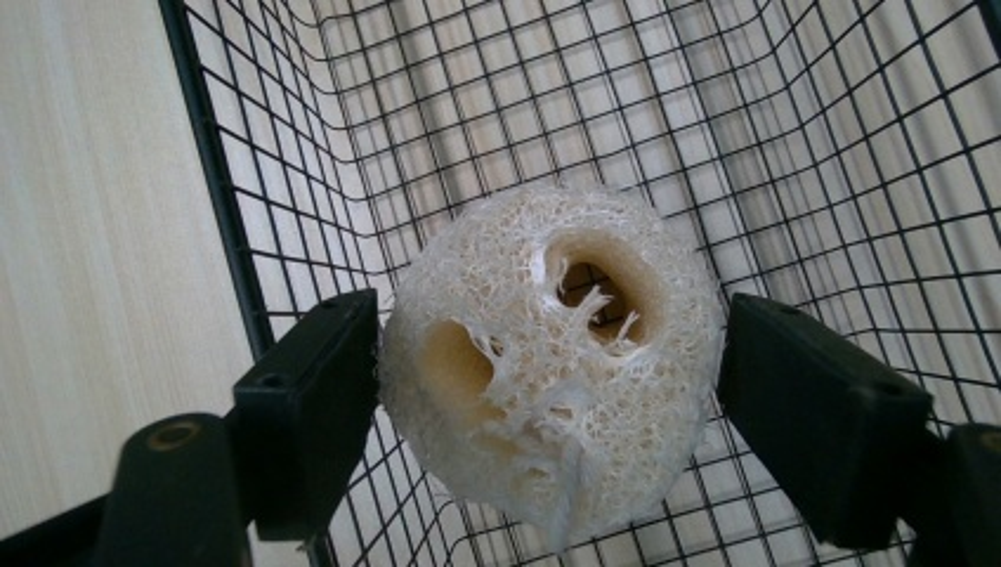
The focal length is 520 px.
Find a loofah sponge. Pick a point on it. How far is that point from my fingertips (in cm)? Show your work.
Where the fingertips would meet: pixel (540, 313), depth ≈ 11.2 cm
Loofah sponge: pixel (546, 362), depth ≈ 8.1 cm
Ahead = object depth - fingertip depth = 8.1 - 11.2 = -3.1 cm
Right of the fingertips ≈ -0.1 cm
Down from the fingertips ≈ 0.6 cm
Distance = √(ahead² + right² + down²) = √((-3.1)² + (-0.1)² + 0.6²) = 3.2 cm
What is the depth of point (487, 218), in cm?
8.8
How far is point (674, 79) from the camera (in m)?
0.171
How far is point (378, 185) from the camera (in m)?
0.179
